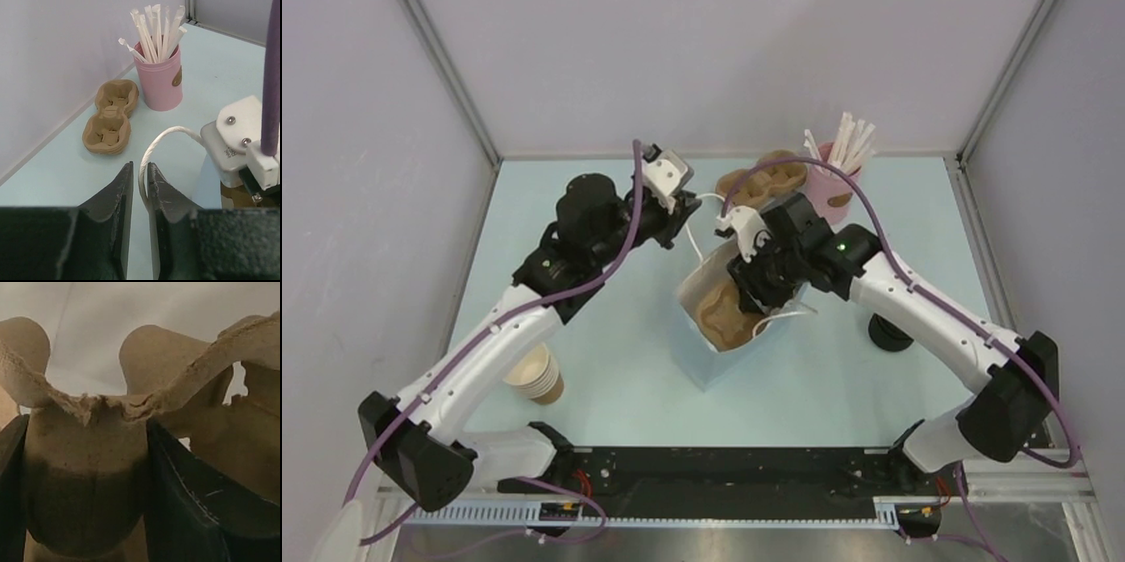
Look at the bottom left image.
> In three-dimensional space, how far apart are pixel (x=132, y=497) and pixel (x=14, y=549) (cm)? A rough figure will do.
Roughly 3 centimeters in a straight line.
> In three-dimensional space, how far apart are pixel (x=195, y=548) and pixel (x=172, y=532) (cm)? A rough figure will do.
Roughly 2 centimeters in a straight line.
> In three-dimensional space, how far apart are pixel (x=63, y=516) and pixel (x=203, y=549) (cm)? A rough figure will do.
Roughly 6 centimeters in a straight line.
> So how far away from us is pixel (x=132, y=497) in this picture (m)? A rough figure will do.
0.12 meters or so.
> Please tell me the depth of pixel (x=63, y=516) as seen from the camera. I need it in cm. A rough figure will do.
12 centimeters.
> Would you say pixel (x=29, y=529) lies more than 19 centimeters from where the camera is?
No.
